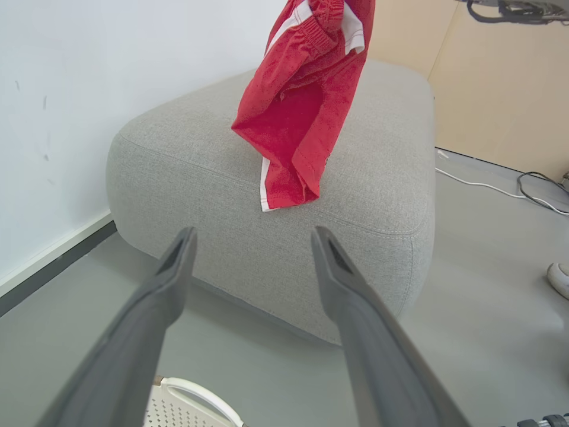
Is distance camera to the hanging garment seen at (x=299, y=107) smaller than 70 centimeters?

yep

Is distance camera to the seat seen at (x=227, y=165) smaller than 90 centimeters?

yep

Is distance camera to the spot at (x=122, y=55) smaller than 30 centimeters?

nope

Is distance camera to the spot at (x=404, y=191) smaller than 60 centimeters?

yep

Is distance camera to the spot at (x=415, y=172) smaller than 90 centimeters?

yep

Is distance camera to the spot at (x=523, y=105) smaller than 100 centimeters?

nope

